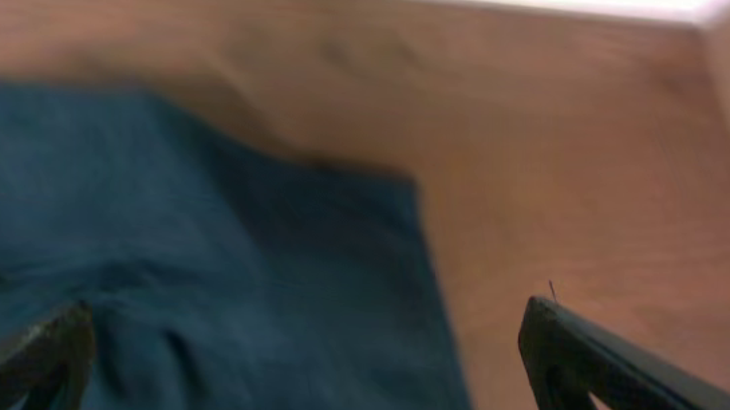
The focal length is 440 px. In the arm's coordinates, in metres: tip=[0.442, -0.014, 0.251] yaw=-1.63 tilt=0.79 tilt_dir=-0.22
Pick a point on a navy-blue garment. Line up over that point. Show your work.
Navy-blue garment: at (146, 237)
Going straight down, the gripper lands at: (251, 334)
Gap right in the picture ≈ -0.086 m
Gap up in the picture ≈ 0.071 m
Picture right, in the arm's axes = (cos(yaw), sin(yaw)) = (cos(-1.63), sin(-1.63)) = (-0.059, -0.998)
Picture up, in the arm's axes = (-sin(yaw), cos(yaw)) = (0.998, -0.059)
Move = gap right × picture right + gap up × picture up = -0.086 × (-0.059, -0.998) + 0.071 × (0.998, -0.059) = (0.076, 0.082) m
New position = tip + move = (0.442, -0.014) + (0.076, 0.082) = (0.518, 0.068) m
Distance to move = √(0.076² + 0.082²) = 0.112 m
Lined up already (within 0.02 m)? 0.112 ≥ 0.02, so no
